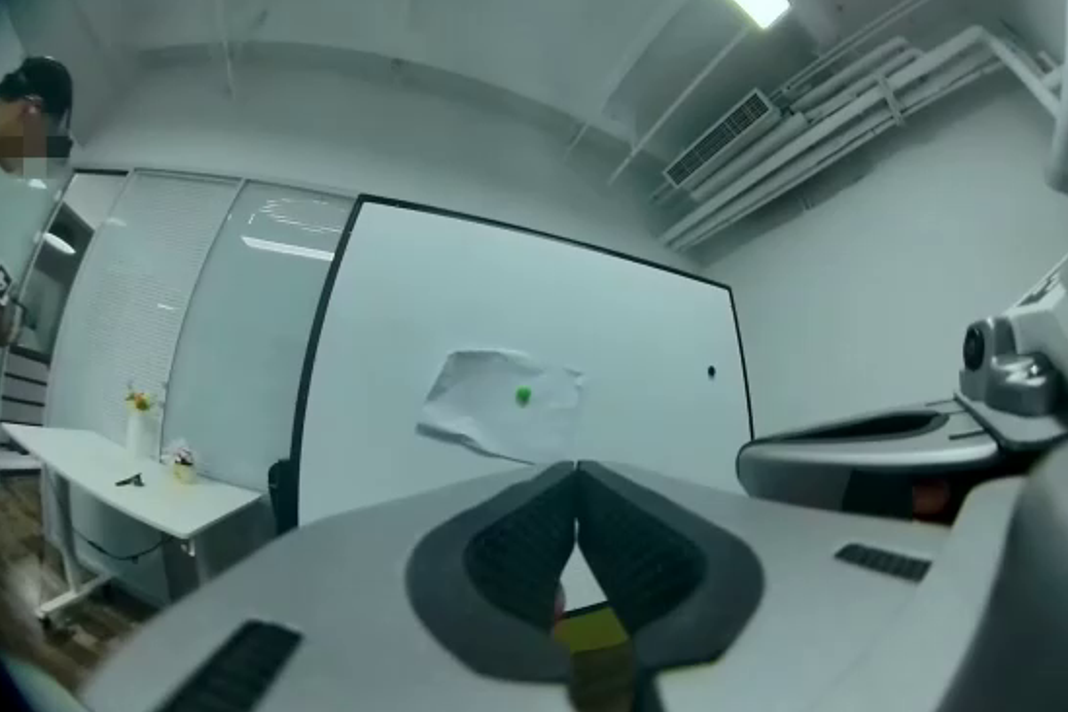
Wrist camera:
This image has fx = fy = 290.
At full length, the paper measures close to 11.8 in.
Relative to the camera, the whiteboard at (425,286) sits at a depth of 21.7 in.
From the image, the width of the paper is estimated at 8.1 in.
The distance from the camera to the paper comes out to 20.5 in.
